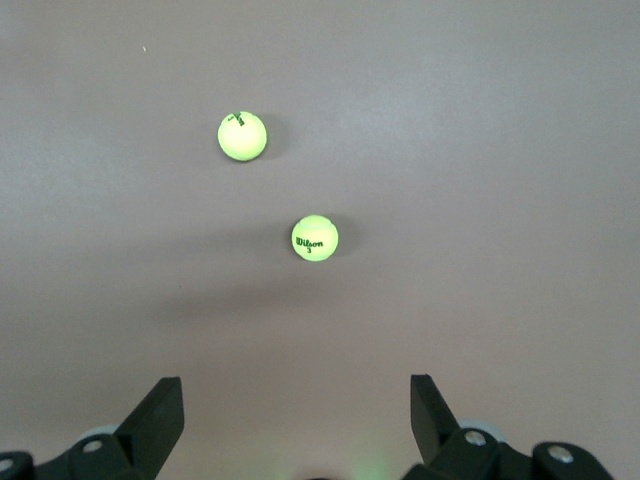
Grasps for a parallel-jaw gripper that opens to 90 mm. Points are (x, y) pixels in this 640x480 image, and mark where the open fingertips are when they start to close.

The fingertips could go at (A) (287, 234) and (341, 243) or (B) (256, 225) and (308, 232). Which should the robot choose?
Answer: A

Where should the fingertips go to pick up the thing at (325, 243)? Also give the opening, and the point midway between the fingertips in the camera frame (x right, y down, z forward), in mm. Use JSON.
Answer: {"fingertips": [[286, 231], [343, 241]], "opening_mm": 87, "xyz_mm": [-11, -7, 580]}

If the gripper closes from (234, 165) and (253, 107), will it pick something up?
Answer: Yes

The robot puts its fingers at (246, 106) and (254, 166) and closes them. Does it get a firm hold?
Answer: Yes

